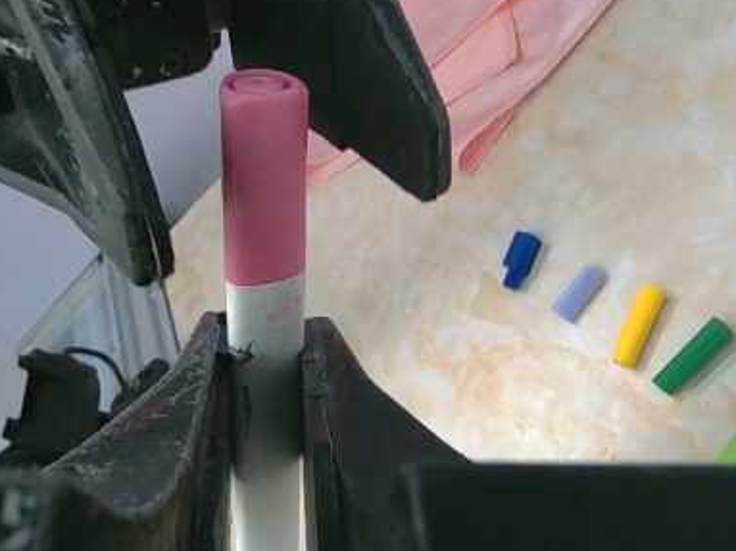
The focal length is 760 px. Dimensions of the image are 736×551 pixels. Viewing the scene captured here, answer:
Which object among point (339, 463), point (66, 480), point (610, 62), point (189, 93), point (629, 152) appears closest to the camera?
point (66, 480)

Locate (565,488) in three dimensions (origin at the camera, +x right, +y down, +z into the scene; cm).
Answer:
(0.9, 0.9, 3.5)

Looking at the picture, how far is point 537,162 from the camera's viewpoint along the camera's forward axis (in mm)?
479

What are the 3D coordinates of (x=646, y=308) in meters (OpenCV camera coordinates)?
(0.136, 0.015, 0.386)

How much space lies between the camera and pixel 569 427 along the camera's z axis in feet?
1.300

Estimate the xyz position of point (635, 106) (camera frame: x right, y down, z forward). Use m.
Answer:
(0.156, -0.099, 0.449)

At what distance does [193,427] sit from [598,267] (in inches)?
14.36

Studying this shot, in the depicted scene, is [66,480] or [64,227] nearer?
[66,480]

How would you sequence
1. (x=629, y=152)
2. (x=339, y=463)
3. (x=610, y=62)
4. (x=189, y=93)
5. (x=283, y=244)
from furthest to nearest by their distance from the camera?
(x=189, y=93), (x=610, y=62), (x=629, y=152), (x=283, y=244), (x=339, y=463)

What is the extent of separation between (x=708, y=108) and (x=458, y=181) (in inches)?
6.24

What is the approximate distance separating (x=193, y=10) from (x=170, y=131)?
0.616 m

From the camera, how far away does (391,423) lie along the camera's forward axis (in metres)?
0.091

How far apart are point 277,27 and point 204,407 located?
68 mm

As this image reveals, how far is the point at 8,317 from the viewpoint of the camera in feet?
2.668

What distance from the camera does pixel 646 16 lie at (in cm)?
47.0

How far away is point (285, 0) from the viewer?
12.2cm

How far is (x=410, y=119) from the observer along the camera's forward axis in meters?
0.101

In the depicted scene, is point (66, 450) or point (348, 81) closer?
point (348, 81)

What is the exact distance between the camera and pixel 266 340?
120 mm

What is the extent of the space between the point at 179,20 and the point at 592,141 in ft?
1.158

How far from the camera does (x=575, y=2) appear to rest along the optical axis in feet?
1.669

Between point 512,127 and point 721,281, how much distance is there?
178 mm

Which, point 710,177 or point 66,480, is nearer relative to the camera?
point 66,480
